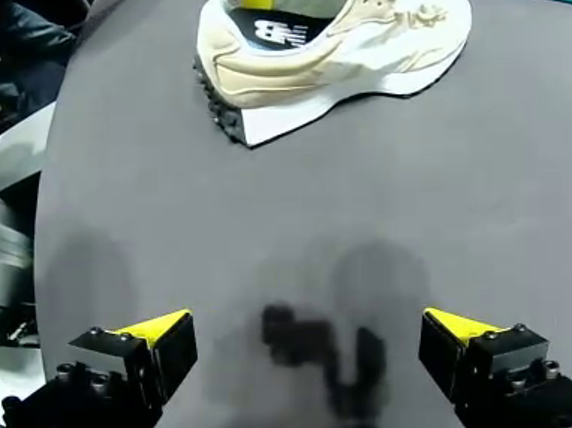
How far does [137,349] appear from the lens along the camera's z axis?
70 millimetres

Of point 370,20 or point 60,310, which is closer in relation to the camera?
point 370,20

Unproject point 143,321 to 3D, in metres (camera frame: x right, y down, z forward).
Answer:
(-0.119, 0.089, 0.234)

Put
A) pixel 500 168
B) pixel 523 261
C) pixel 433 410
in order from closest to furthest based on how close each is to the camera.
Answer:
1. pixel 433 410
2. pixel 523 261
3. pixel 500 168

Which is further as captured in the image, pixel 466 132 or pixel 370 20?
pixel 466 132

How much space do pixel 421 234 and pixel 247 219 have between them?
137mm

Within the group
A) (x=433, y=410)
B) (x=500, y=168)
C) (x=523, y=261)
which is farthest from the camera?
(x=500, y=168)

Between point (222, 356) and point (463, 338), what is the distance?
0.621ft

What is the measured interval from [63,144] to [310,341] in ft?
1.140

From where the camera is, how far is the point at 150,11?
0.370 meters

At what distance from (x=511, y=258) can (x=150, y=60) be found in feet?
1.420

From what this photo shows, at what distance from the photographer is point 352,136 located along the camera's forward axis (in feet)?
0.864

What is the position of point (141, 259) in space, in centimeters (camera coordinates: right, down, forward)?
(-12.4, 4.0, 25.1)

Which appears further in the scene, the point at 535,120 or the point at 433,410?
the point at 535,120

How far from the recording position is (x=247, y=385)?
21.1 centimetres

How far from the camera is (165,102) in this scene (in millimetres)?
302

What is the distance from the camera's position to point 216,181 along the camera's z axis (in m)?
0.265

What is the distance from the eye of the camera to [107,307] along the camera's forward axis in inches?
9.50

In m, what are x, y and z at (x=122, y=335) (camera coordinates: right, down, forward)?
(-0.046, 0.034, 0.075)

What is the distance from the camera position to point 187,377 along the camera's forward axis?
0.216m

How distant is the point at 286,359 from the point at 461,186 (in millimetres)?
198

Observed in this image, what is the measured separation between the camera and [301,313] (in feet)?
0.734
